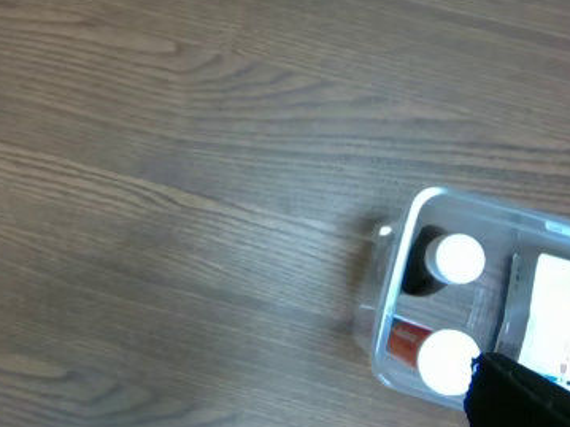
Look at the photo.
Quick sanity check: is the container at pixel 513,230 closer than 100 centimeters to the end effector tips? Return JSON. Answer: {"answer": true}
